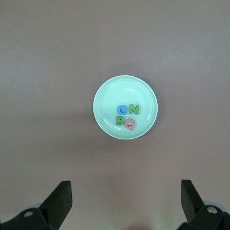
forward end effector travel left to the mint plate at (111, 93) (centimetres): 43.3
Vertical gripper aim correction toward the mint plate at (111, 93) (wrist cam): up
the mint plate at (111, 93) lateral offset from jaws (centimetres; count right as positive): -7.1
